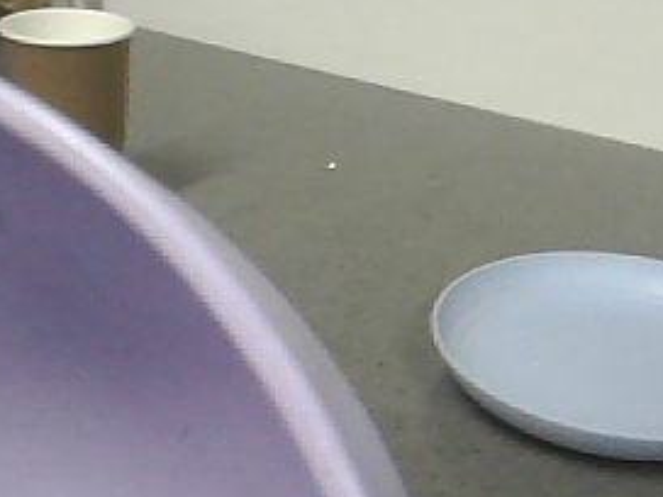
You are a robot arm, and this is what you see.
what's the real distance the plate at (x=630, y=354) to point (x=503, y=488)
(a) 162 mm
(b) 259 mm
a
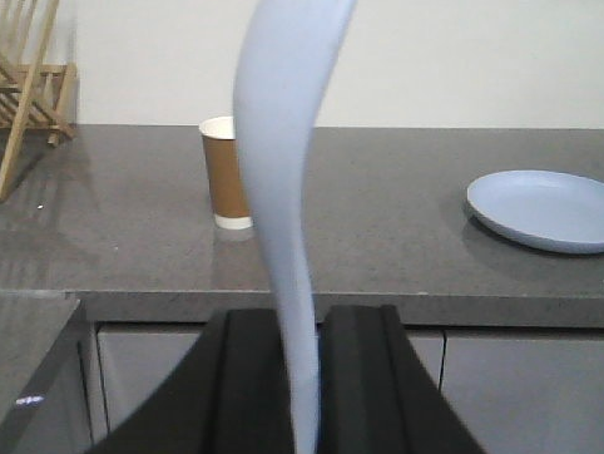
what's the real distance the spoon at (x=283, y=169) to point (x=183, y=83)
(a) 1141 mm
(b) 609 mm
a
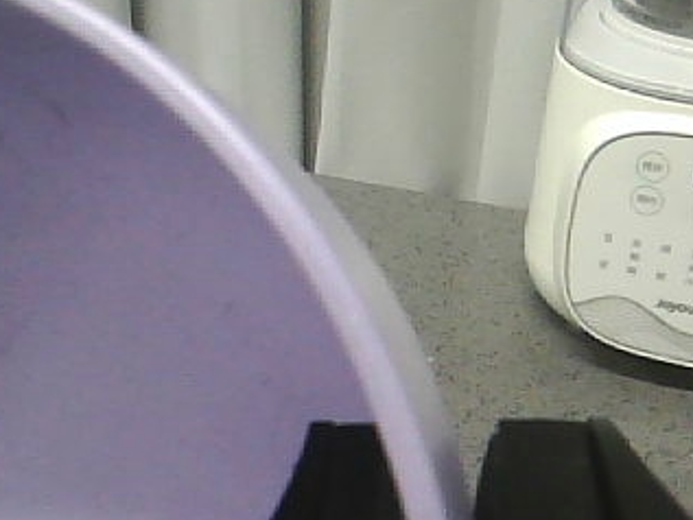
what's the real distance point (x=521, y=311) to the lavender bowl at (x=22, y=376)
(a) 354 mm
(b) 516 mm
b
